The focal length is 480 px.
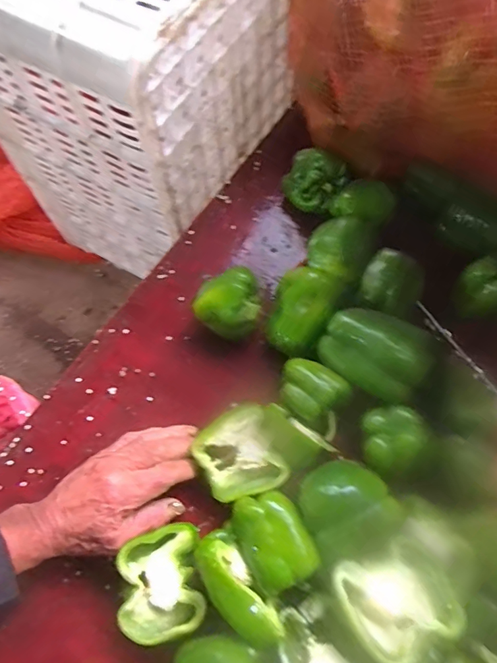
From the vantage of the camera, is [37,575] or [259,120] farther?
[259,120]

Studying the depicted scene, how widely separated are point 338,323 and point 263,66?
387 mm

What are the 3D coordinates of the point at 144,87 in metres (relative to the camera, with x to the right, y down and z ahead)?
(-0.099, -0.232, 0.457)

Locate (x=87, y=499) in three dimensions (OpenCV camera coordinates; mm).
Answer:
(-144, 150, 431)

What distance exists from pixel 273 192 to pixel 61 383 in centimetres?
37.6

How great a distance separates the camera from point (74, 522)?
1.389ft

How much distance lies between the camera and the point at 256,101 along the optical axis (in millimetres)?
674

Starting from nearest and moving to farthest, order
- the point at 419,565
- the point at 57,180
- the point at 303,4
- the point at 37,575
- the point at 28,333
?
1. the point at 419,565
2. the point at 37,575
3. the point at 303,4
4. the point at 57,180
5. the point at 28,333

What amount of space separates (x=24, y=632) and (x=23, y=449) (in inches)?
6.58

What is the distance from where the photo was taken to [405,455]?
42.9cm

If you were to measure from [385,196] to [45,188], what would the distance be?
527 millimetres

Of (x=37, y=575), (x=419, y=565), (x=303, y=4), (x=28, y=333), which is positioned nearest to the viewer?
(x=419, y=565)

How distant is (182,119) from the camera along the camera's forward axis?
0.539m

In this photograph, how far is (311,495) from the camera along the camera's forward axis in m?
0.425

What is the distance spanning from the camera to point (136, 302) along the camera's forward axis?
1.898ft

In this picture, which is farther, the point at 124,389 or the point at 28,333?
the point at 28,333

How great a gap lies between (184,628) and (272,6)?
68.1 cm

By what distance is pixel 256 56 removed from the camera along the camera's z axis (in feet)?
2.016

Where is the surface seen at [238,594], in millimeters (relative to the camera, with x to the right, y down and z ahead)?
(-8, 211, 385)

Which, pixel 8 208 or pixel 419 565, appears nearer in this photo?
pixel 419 565

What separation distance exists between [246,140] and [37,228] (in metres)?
0.420

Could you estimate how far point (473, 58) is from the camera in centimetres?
36.7

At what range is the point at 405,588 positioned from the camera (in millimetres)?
391
